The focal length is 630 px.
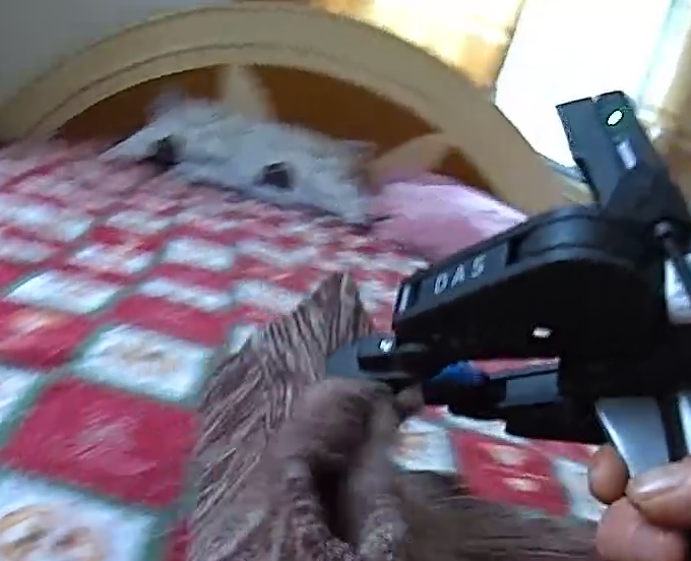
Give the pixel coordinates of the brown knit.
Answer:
(304,515)

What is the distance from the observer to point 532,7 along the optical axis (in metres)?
1.759

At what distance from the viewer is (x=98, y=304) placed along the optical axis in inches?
18.95

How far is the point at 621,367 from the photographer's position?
155 millimetres

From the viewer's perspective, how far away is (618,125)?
192 mm

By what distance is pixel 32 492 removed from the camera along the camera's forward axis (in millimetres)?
241

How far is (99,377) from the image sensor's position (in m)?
0.365

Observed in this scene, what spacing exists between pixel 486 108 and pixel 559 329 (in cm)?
169.6

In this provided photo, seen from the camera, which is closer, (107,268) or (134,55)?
(107,268)

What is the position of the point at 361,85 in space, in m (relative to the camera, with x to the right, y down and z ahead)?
(0.046, -0.553, 1.692)

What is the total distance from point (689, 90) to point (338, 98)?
1117 mm

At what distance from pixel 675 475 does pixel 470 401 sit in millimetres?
117

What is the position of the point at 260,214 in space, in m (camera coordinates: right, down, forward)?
(-0.159, -0.129, 1.184)

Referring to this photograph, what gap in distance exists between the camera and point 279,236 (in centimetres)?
105.5

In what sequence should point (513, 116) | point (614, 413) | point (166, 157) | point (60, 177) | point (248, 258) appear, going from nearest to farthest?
point (614, 413) → point (248, 258) → point (60, 177) → point (166, 157) → point (513, 116)

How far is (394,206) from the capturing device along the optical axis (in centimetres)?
145.7

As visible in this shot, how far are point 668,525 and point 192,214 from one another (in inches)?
37.14

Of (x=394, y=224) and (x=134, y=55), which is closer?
(x=394, y=224)
